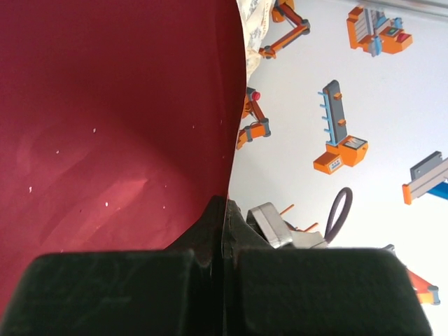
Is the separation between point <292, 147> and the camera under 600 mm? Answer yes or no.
No.
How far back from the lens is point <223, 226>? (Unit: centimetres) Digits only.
10
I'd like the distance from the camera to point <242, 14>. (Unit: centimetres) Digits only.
52
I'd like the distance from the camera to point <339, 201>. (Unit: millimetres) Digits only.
763
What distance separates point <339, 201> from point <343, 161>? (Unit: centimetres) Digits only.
11
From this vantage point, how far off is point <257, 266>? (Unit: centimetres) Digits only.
3
